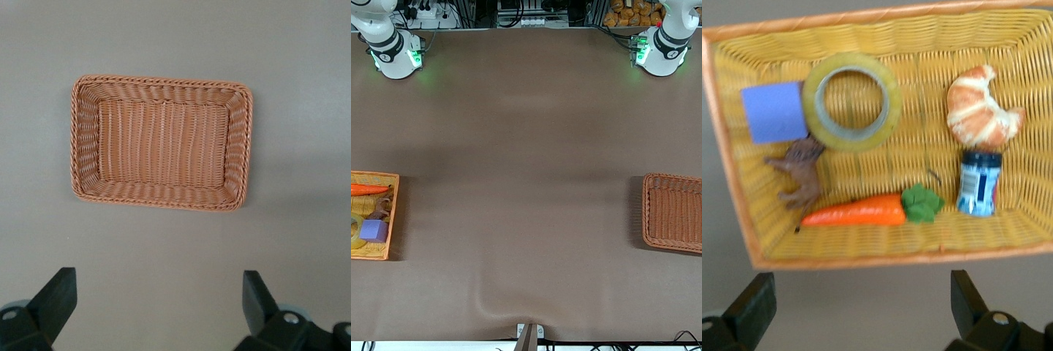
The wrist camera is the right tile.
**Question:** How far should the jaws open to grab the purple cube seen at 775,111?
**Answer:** Around 6.2 cm

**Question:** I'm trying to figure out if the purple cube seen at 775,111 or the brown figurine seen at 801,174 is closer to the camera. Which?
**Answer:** The purple cube

